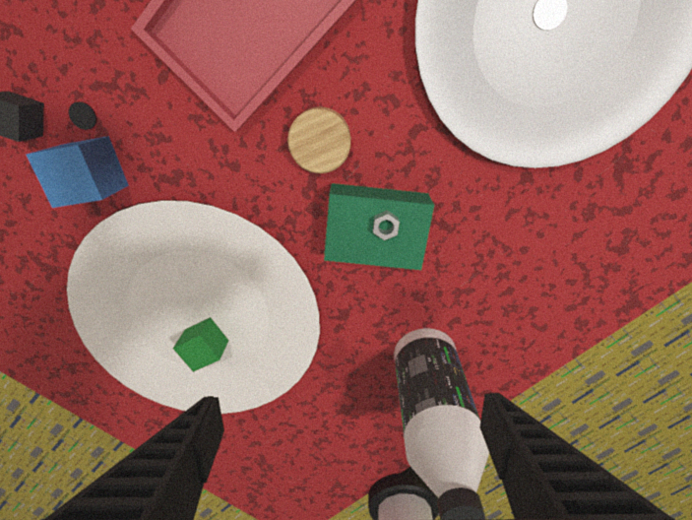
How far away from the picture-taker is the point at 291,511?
1.819ft

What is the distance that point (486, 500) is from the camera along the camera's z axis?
1866mm

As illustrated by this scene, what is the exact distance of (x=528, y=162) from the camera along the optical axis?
0.33 metres

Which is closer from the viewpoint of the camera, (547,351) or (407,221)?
(407,221)

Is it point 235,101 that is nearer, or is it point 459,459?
point 459,459

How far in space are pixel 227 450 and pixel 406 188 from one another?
15.16 inches

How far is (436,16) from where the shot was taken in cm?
29.2

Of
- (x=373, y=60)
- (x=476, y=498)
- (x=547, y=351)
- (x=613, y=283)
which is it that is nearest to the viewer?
(x=476, y=498)

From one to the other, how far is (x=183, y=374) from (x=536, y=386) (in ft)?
4.89

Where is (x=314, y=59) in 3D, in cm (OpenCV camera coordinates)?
(-2.4, -15.5, 31.9)

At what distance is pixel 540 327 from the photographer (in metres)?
0.42

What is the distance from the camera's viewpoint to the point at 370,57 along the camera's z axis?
0.32m

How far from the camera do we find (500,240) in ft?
1.25

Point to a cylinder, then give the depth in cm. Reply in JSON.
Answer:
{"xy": [319, 140], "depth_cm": 32.5}

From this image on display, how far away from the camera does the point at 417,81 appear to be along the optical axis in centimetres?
32.4

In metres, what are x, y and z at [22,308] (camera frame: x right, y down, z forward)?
(-0.333, 0.050, 0.425)

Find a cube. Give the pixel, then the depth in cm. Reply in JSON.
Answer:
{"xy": [201, 345], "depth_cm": 39.4}

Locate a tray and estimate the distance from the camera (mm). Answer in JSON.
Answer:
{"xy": [237, 43], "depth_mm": 313}

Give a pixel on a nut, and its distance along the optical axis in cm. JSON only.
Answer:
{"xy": [387, 232], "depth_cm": 33.5}

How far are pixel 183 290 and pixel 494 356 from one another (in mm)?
326

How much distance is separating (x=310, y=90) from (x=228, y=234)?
0.468 feet

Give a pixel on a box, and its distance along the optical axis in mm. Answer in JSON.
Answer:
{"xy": [358, 223], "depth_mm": 339}

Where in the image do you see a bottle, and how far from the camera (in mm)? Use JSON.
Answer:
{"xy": [440, 422], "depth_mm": 313}
